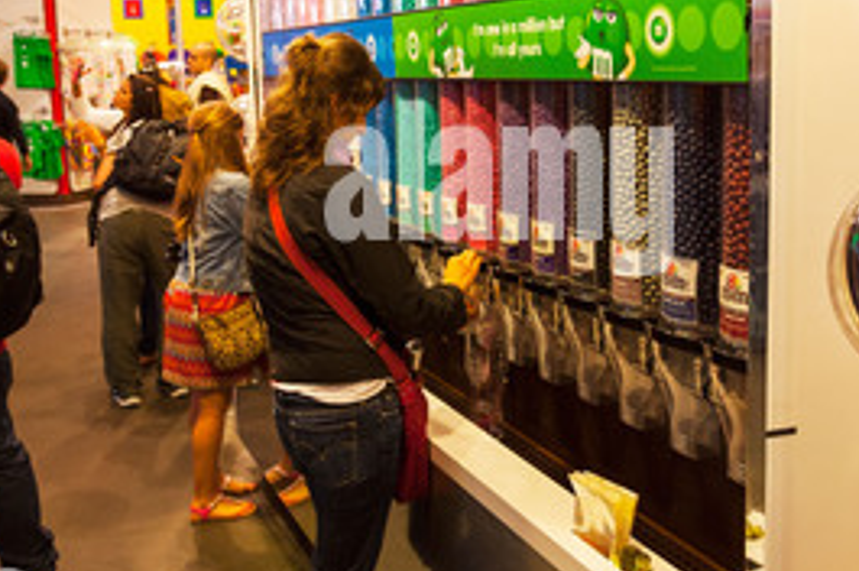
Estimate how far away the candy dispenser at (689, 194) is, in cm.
143.8
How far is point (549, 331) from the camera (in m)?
1.794
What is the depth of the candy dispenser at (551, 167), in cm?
178.2
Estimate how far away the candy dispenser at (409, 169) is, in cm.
234.2
